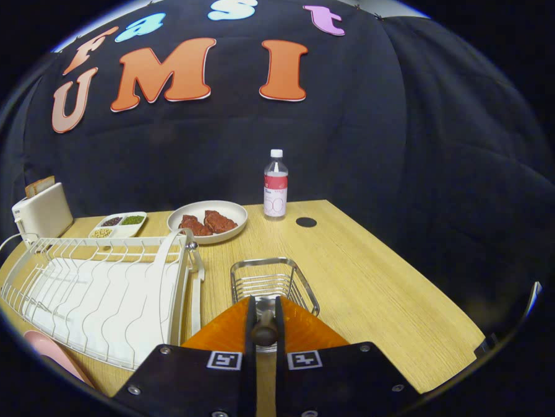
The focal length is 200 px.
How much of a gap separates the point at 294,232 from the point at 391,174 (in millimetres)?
534

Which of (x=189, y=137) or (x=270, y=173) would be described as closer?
(x=270, y=173)

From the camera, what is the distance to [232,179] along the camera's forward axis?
63.4 centimetres

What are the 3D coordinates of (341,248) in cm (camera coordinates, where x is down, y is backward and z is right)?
(9.4, -39.7, 13.2)

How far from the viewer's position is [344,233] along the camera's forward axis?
1.518ft

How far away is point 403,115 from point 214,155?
76.1 centimetres

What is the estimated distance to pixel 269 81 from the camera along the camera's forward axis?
0.526m

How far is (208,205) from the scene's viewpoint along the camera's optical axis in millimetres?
542

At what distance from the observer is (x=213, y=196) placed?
2.097ft

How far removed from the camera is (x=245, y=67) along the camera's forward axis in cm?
48.6

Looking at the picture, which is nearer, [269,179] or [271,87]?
[269,179]

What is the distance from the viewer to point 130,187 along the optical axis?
0.545 m

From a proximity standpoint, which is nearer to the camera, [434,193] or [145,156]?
[145,156]

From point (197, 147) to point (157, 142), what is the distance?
0.133 metres

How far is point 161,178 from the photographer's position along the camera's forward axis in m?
0.569

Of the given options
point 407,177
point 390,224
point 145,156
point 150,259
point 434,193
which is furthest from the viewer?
point 390,224

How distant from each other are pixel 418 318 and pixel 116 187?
0.867m

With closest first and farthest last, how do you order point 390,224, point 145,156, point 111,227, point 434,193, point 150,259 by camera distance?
point 150,259 < point 111,227 < point 145,156 < point 434,193 < point 390,224

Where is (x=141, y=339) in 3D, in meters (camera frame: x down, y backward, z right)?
(0.175, -0.146, -0.155)

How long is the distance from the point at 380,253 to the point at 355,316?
20.6 cm

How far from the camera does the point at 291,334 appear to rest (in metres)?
0.087

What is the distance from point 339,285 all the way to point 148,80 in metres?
0.793

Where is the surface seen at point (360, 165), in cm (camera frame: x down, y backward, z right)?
(-18.6, -70.8, 31.4)
